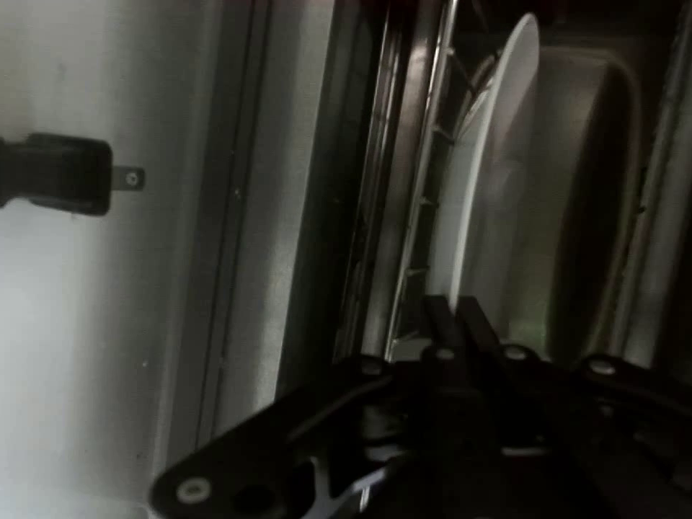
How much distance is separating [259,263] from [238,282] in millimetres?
11

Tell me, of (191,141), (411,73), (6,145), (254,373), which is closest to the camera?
(6,145)

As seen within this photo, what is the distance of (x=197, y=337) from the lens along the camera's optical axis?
0.20 m

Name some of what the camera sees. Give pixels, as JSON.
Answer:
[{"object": "wire rack", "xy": [419, 205]}]

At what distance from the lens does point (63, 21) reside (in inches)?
5.44

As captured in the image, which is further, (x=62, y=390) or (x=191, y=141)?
(x=191, y=141)

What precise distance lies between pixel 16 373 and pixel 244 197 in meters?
0.09

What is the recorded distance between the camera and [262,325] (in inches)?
8.04

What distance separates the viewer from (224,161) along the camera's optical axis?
0.19 m

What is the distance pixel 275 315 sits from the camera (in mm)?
203

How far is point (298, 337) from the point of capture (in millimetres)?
221

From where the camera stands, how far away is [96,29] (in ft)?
0.48

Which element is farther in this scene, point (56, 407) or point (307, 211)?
point (307, 211)

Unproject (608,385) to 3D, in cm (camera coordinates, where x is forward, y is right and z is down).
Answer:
(11.1, 5.6, 2.7)

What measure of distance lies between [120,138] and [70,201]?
4.4 centimetres

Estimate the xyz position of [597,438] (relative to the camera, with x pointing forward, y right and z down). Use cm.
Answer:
(8.8, 4.2, 3.0)

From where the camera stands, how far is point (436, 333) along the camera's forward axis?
0.458ft
